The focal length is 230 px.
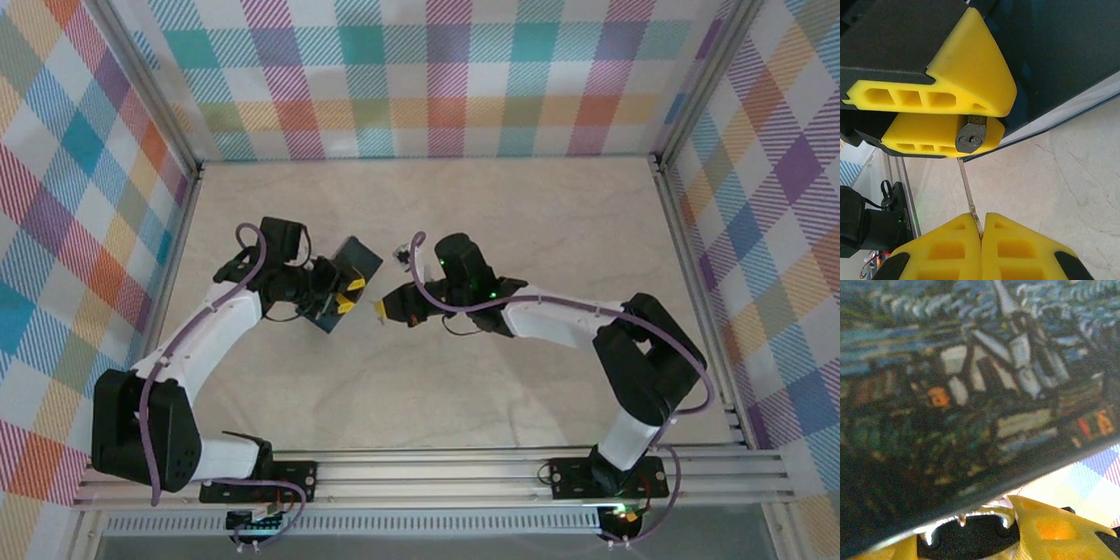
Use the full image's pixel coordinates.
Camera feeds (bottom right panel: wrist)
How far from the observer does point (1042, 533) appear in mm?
64

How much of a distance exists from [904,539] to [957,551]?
14mm

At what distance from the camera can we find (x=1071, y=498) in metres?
0.746

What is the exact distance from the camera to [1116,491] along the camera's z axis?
70.3 cm

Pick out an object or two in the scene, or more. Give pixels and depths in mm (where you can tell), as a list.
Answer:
- box [959,379]
- padlock [976,540]: 60 mm

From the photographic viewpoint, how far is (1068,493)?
0.754 metres

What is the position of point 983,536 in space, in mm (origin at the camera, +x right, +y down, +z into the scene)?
(1, 31, 61)

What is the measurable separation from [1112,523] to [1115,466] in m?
0.165

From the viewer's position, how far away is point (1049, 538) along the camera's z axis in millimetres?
62

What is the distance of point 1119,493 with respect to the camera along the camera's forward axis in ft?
2.293

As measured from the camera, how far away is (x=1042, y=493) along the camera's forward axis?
2.581ft

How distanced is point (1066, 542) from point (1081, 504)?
770 mm

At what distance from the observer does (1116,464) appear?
2.376 ft

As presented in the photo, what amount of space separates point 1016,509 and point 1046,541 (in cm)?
1.8

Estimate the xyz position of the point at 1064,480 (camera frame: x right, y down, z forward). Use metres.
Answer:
(0.278, 0.202, 0.770)
